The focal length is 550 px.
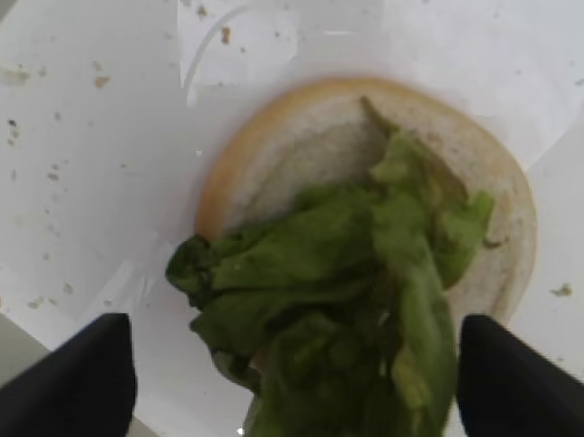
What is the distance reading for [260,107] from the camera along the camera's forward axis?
0.143 metres

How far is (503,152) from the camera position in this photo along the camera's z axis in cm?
13.2

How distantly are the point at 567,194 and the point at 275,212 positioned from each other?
0.257 feet

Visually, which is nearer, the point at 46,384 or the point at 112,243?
the point at 46,384

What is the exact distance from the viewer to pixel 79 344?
102 millimetres

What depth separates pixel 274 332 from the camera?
12.1 centimetres

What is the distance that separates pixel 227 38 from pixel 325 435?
9.5cm

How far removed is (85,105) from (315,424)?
0.099 m

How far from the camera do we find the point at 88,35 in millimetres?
139

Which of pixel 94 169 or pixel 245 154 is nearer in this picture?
pixel 245 154

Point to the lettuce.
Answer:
[345, 326]

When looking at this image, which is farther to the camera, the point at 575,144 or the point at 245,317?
the point at 575,144

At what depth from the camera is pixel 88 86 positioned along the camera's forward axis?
14.5 centimetres

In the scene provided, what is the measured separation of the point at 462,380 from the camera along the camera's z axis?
0.117 metres

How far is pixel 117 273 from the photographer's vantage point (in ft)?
0.551

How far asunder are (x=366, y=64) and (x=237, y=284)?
0.063 m

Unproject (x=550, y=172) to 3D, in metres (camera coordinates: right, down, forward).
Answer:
(0.068, -0.012, 0.145)

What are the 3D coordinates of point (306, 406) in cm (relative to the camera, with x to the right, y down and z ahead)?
(0.3, 3.9, 11.5)
